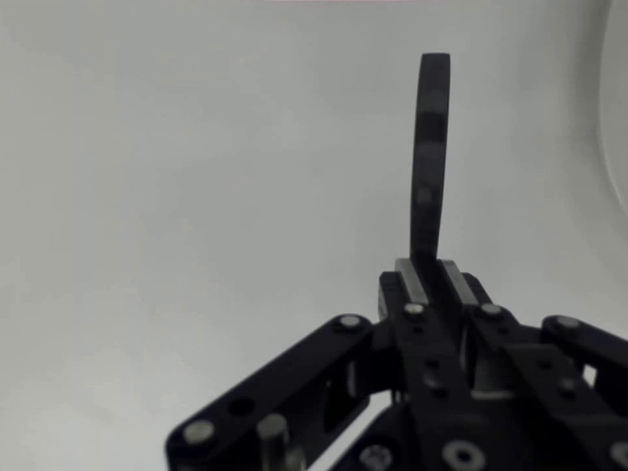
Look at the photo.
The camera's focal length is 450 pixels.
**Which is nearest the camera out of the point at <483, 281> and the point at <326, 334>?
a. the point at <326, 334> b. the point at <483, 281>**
a.

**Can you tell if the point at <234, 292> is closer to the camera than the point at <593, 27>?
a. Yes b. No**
b.

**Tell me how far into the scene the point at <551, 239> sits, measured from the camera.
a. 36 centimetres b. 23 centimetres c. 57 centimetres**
b.

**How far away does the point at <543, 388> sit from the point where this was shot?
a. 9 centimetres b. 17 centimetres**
a.

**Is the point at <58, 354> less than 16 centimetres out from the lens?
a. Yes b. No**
b.

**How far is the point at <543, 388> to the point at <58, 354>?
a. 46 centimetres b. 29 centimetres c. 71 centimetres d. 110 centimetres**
b.

